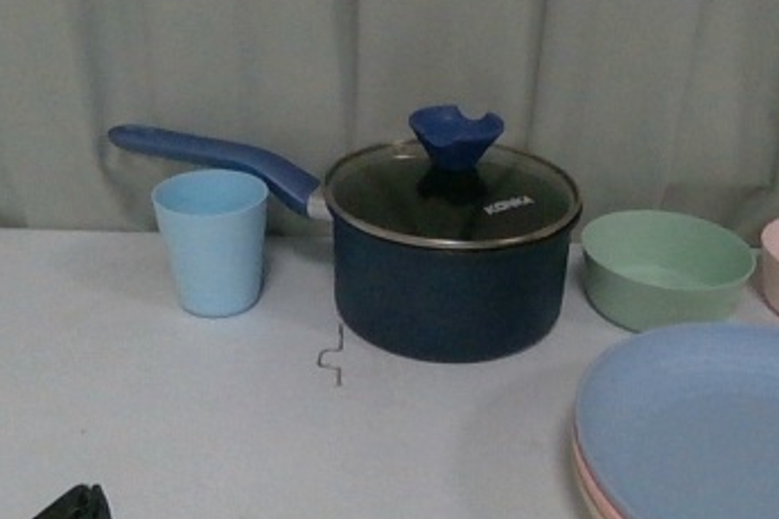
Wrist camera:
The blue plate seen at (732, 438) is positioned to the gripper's right.
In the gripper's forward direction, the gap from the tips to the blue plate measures 31.8 cm.
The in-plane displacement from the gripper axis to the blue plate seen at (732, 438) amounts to 18.8 cm right and 24.6 cm down.
